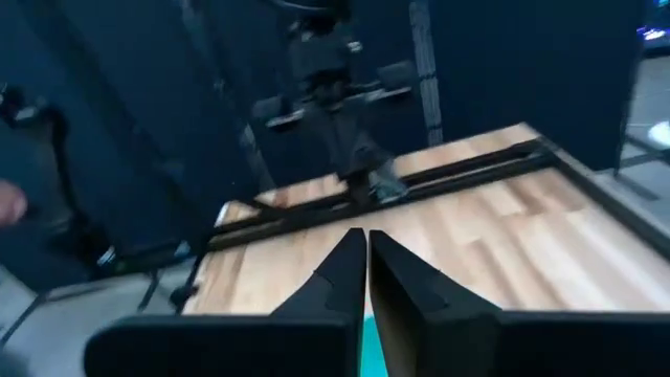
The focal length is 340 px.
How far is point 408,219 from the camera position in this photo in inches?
24.81

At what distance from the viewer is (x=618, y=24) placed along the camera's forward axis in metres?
1.294

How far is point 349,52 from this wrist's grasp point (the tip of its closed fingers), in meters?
0.274

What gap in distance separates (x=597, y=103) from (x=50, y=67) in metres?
2.258

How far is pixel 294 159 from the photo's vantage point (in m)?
1.457

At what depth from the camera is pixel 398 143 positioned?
150.2 centimetres

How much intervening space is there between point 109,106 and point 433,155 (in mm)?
631

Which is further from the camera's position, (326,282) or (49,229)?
(49,229)

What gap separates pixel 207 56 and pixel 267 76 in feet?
0.819

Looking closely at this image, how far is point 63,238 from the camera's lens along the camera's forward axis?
27.21 inches

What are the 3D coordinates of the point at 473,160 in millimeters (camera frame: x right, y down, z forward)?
(283, -58, 684)

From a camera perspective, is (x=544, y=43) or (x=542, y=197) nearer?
(x=542, y=197)

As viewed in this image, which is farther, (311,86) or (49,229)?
(49,229)

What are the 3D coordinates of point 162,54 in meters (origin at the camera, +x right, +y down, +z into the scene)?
(-0.696, -0.548, 1.374)

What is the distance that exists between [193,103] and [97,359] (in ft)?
5.277

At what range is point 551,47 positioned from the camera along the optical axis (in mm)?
1342

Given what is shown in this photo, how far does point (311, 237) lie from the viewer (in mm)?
672

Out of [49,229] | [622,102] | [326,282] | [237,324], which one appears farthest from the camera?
[622,102]

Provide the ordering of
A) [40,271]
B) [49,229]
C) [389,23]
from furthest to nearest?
[40,271] > [389,23] > [49,229]

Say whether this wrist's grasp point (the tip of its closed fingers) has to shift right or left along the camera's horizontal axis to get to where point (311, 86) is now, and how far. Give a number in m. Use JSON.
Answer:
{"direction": "left", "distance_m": 0.034}

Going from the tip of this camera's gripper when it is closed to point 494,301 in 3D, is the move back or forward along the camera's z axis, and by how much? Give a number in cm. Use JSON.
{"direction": "forward", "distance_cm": 34.2}

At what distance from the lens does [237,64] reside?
1.399m

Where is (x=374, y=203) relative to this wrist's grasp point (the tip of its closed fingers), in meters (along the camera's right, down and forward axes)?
(0.070, 0.009, 0.566)

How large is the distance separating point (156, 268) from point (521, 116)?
1.512 m

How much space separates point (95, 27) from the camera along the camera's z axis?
1.310m

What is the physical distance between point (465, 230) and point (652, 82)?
266.3 centimetres

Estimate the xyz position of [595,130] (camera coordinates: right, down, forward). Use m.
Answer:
(1.171, -0.265, 1.504)
